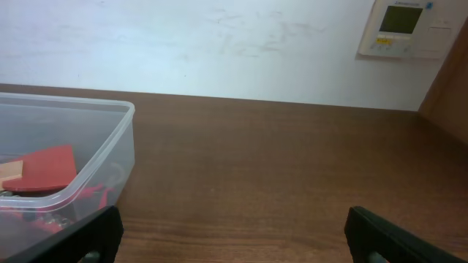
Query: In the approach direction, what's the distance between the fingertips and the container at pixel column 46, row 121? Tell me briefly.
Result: Close to 23.9 cm.
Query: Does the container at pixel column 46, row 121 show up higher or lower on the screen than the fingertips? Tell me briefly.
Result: The container at pixel column 46, row 121 is higher in the picture.
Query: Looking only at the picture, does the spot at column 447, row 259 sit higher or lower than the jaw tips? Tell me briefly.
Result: The spot at column 447, row 259 is lower in the picture.
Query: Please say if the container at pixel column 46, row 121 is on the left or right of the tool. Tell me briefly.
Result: It's left for the container at pixel column 46, row 121.
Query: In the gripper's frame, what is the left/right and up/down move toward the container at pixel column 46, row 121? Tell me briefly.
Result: Shift 26.8 cm to the left and 5.7 cm down.
